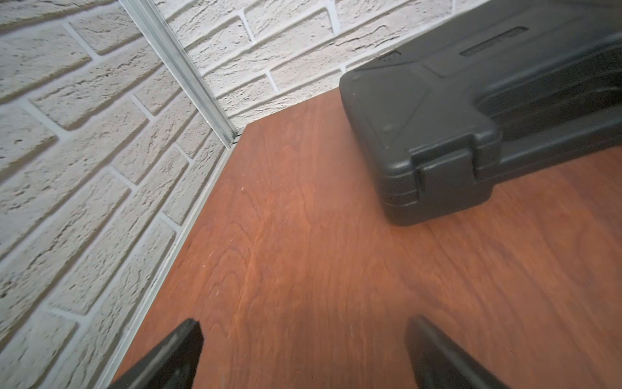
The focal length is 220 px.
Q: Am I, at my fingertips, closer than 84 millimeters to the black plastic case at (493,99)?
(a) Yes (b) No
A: (b)
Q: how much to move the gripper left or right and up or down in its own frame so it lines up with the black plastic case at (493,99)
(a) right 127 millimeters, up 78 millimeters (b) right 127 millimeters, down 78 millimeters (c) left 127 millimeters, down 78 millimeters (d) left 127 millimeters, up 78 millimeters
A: (a)
